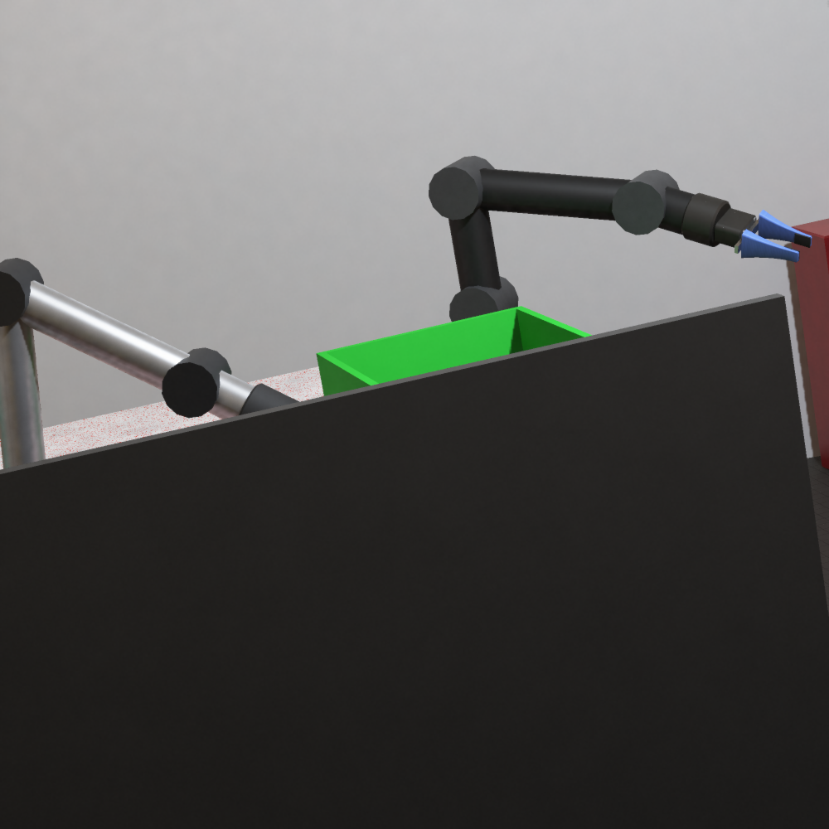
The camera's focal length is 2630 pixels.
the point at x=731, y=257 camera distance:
5.86 m.
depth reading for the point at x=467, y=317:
3.77 m.
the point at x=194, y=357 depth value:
3.19 m.
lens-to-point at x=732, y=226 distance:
3.62 m.
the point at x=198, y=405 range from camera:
3.18 m.
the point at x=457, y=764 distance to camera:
2.83 m.
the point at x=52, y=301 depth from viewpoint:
3.18 m.
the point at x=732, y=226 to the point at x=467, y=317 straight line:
0.41 m.
